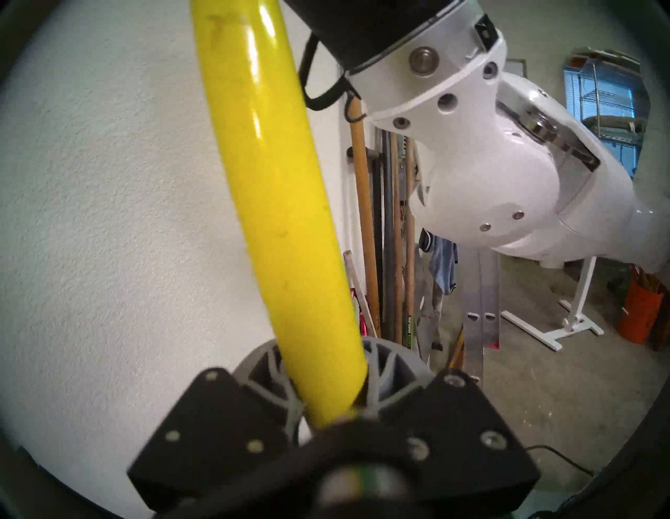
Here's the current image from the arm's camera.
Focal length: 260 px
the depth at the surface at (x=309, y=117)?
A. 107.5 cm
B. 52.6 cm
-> B. 52.6 cm
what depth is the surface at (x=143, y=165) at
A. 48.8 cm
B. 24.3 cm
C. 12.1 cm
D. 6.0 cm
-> B. 24.3 cm
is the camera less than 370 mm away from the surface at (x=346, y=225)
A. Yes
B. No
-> B. No
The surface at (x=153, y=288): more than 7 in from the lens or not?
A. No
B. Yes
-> B. Yes
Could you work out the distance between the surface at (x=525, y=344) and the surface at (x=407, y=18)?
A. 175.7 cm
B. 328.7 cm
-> A. 175.7 cm
